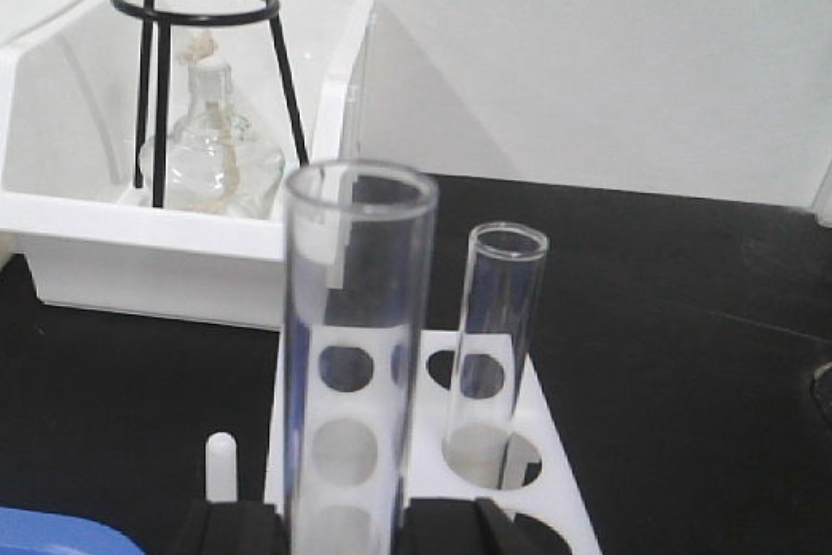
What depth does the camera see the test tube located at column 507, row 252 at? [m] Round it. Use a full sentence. The test tube located at column 507, row 252 appears at a camera distance of 0.16 m.
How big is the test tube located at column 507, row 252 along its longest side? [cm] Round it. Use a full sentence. At its longest, the test tube located at column 507, row 252 measures roughly 6 cm.
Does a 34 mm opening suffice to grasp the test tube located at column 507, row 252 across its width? Yes
